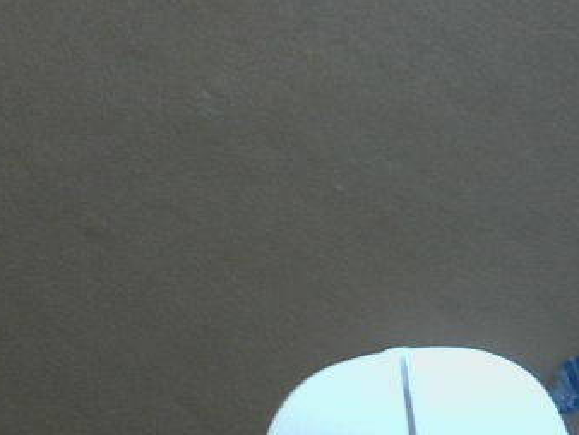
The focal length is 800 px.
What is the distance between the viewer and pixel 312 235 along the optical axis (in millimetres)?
154

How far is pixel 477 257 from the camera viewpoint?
15.1 centimetres

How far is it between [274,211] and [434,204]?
0.031m

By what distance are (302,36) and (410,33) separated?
21 millimetres

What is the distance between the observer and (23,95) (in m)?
0.158

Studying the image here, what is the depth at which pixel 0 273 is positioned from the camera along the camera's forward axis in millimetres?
159

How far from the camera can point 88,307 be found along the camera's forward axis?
0.517 ft

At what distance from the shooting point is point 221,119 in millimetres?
155

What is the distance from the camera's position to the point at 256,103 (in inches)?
6.09

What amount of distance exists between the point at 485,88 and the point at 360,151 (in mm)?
27

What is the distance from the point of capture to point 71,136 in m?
0.158

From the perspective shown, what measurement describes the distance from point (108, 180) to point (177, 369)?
1.52 inches

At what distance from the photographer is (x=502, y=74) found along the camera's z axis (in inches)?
5.93

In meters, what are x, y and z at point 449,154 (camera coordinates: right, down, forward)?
(0.031, -0.012, 0.152)

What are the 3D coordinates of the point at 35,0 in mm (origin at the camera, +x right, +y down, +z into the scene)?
(-49, -42, 158)

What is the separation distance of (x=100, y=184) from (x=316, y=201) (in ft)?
0.137

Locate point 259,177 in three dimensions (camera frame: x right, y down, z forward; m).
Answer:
(-0.006, -0.008, 0.155)

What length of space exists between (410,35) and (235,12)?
0.112ft
